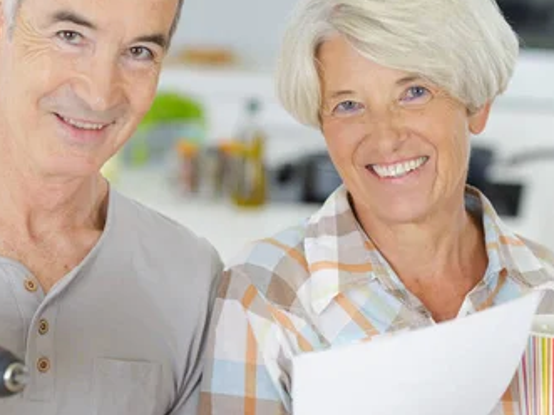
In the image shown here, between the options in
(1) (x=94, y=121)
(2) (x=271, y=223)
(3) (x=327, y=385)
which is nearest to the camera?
(3) (x=327, y=385)

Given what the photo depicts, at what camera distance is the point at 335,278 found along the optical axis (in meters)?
1.72

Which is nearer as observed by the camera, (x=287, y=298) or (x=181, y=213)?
(x=287, y=298)

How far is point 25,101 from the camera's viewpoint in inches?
62.8

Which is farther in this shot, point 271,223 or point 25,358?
point 271,223

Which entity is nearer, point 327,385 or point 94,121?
point 327,385

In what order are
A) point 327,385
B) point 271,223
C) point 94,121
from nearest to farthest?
point 327,385 → point 94,121 → point 271,223

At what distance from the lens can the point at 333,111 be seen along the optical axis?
1.74 meters

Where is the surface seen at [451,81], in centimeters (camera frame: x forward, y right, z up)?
(171, 21, 15)

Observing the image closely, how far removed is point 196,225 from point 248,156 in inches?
11.5

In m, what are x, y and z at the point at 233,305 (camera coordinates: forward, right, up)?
(1.69, -0.05, -0.12)

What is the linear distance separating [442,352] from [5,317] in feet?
1.83

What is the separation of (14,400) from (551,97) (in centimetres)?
341

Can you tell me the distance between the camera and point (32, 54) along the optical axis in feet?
5.18

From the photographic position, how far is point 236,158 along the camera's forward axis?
3328 mm

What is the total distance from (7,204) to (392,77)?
0.49 meters

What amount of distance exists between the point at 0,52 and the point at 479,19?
58 cm

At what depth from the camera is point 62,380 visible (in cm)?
165

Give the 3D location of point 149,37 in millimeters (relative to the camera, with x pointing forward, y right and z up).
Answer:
(1586, -146, 195)

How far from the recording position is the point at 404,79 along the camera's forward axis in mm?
1701

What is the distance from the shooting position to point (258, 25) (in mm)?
5616

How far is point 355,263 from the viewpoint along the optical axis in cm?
175

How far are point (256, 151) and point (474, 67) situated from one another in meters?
1.63
